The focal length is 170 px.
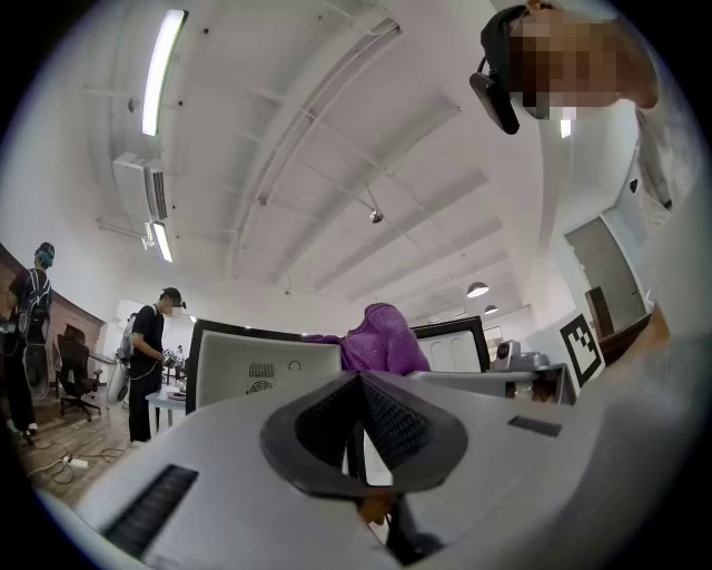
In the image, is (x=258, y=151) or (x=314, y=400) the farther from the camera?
(x=258, y=151)

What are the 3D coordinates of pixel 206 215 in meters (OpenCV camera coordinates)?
(-2.832, -1.297, 2.406)

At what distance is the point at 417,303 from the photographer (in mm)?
5224

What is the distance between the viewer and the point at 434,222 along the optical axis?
10.292 feet

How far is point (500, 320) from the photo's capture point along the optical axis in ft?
16.444

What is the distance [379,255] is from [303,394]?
3903mm

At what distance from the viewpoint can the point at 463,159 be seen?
2.086 m

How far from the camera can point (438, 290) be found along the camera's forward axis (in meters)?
4.675

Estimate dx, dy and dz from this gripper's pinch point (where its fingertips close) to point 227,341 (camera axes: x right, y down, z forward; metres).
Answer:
(-0.354, 0.100, 0.262)

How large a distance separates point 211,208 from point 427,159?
377.3 centimetres

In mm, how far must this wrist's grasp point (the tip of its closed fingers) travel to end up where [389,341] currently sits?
29

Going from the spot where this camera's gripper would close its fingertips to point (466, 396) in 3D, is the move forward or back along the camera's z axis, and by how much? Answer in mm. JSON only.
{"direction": "back", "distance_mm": 47}

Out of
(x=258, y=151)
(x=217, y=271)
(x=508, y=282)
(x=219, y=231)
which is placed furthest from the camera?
(x=508, y=282)

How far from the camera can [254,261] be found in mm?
3805

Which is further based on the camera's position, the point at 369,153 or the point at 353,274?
the point at 353,274

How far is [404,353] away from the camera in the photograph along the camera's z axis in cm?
12.3

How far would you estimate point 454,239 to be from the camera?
3.493 metres

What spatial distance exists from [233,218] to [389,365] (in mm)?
3676

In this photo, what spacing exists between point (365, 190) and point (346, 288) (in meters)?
2.989

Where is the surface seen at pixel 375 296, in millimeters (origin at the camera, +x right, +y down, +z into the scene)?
(580, 392, 5168)

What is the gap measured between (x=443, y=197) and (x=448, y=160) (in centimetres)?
69.7

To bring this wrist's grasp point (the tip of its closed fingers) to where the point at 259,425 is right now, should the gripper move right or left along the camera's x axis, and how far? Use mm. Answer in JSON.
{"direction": "left", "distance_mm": 45}

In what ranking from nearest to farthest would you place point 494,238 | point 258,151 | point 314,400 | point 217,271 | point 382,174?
point 314,400 < point 258,151 < point 382,174 < point 494,238 < point 217,271

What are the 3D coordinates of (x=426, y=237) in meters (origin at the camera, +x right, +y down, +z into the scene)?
(1.533, -1.021, 3.461)

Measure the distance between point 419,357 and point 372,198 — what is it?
2.833 metres

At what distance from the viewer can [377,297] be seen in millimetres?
5229

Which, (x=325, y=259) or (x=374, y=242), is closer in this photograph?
(x=374, y=242)
